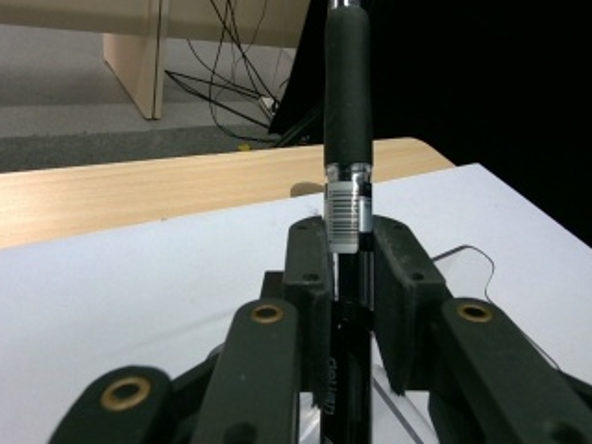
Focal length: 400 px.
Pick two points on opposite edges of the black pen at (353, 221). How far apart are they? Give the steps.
True size: about 1.1 cm
Edge pixels: (326, 221), (371, 222)
Size in pixels = sqrt((371 - 326)^2 + (222 - 221)^2) = 45 px
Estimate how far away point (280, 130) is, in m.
1.574
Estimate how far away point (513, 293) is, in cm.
33.2
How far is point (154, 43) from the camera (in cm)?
147.6
